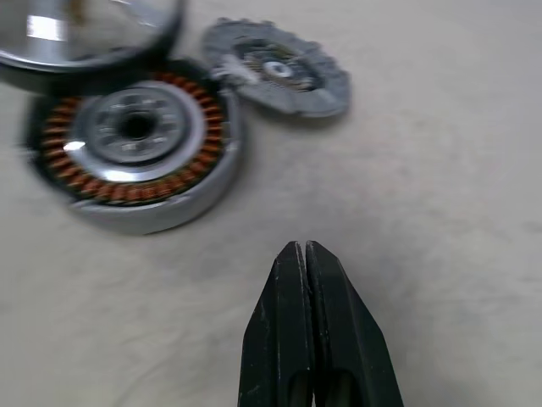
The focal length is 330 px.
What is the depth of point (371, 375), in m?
0.06
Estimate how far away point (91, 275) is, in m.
0.13
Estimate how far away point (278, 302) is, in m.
0.07
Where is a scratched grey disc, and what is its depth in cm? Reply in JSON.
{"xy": [281, 71], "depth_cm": 18.8}
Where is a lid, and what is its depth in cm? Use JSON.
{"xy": [59, 44], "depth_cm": 14.9}
